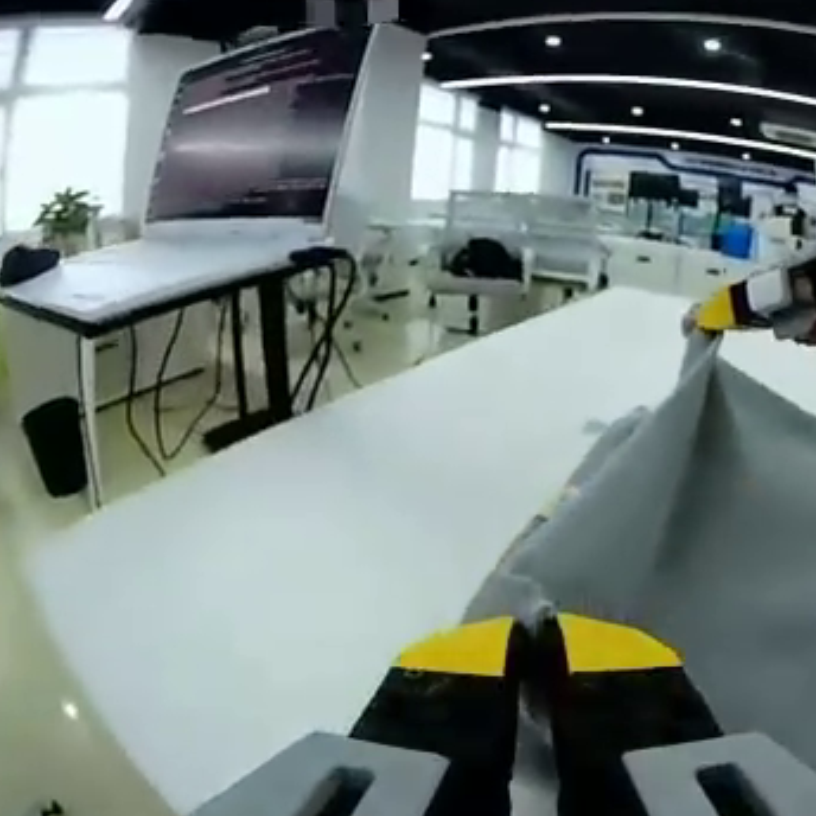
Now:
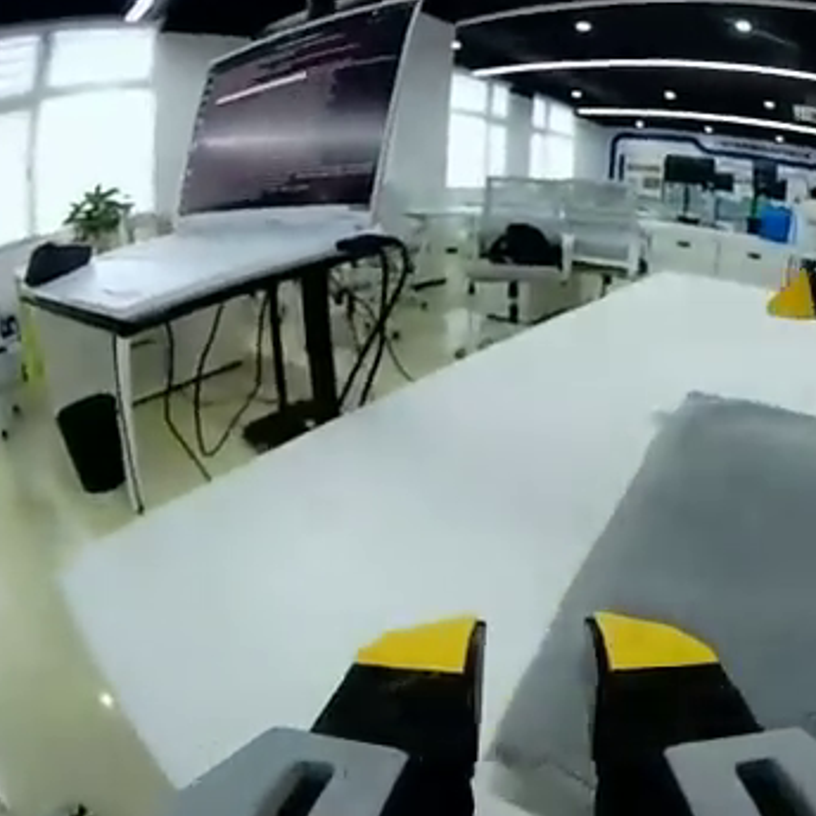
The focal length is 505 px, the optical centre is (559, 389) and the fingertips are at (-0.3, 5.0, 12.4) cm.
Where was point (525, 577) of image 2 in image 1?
[455, 573]
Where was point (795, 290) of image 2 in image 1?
[717, 300]
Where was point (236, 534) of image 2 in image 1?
[188, 525]
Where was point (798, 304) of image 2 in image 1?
[719, 314]
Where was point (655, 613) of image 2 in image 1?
[609, 613]
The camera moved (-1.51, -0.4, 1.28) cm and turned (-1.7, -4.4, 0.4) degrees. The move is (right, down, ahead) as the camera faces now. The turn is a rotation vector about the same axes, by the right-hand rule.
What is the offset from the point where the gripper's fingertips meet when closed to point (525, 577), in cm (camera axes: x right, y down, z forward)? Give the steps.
Same point in image 1: (455, 573)
Lens distortion: too large to triangulate
Estimated depth ≈ 21.8 cm
Right of the camera ≈ -1.5 cm
Down from the camera ≈ 8.6 cm
From the fingertips = (right, down, depth) - fingertips = (-1.5, 8.6, 21.8) - (-0.3, 5.0, 12.4) = (-1.2, 3.6, 9.4) cm
Between the fingers? no
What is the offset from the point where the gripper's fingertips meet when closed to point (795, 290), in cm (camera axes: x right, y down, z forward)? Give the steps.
Same point in image 1: (717, 300)
Lens distortion: too large to triangulate
Estimated depth ≈ 30.2 cm
Right of the camera ≈ 15.6 cm
Down from the camera ≈ -6.5 cm
From the fingertips = (right, down, depth) - fingertips = (15.6, -6.5, 30.2) - (-0.3, 5.0, 12.4) = (15.9, -11.5, 17.8) cm
Between the fingers? no
